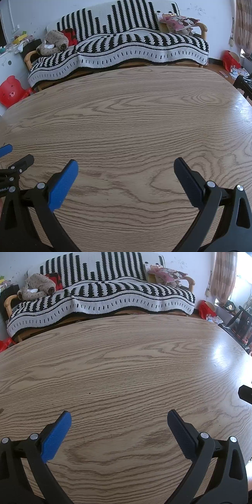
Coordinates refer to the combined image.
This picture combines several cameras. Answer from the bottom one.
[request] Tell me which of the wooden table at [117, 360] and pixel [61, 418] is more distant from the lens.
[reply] My answer is the wooden table at [117, 360].
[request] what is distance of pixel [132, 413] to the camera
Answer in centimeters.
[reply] Maybe 17.3 cm.
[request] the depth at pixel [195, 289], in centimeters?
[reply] I'd say 137.9 cm.
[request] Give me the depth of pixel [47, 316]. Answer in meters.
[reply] Close to 0.628 m.
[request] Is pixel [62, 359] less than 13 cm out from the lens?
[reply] no
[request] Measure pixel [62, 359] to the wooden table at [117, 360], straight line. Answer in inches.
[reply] It comes to 5.0 in.
